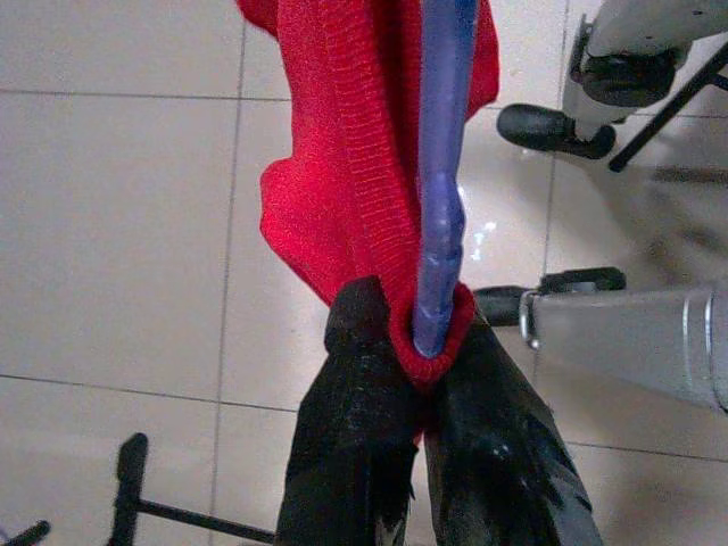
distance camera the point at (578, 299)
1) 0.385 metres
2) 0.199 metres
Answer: 1
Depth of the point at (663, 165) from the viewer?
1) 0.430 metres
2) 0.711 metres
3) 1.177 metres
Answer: 2
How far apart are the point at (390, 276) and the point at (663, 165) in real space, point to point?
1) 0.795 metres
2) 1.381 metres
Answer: 1
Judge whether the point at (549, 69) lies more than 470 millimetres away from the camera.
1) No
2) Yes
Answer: 2
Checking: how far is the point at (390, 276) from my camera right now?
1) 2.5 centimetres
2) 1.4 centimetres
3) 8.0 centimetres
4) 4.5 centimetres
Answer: 3
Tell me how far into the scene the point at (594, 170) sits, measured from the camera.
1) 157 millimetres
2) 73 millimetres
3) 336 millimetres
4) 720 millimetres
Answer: 4
